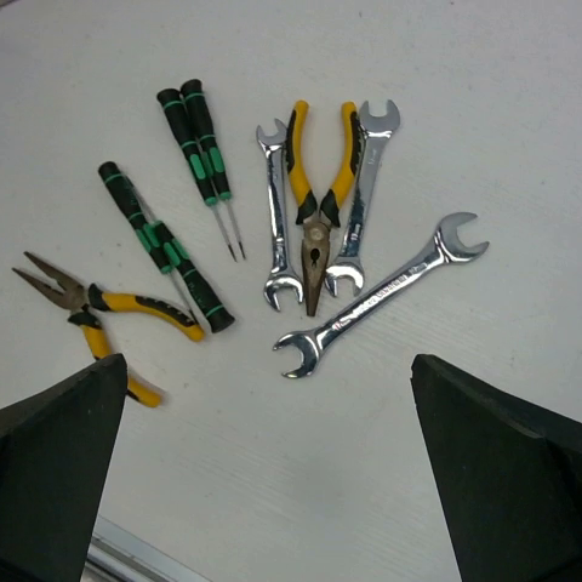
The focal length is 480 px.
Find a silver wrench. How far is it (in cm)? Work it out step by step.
Location: (284, 278)
Endpoints: (267, 135), (282, 287)
Apparent size = √((282 − 267)² + (287 − 135)²) = 153 px
Physical size ≈ 12.0 cm
Distance = focal length × physical size ÷ apparent size = 480 × 12.0 ÷ 153 = 37.6 cm
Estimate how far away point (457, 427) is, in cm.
11.3
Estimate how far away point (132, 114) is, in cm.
38.5
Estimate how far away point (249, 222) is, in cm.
36.6
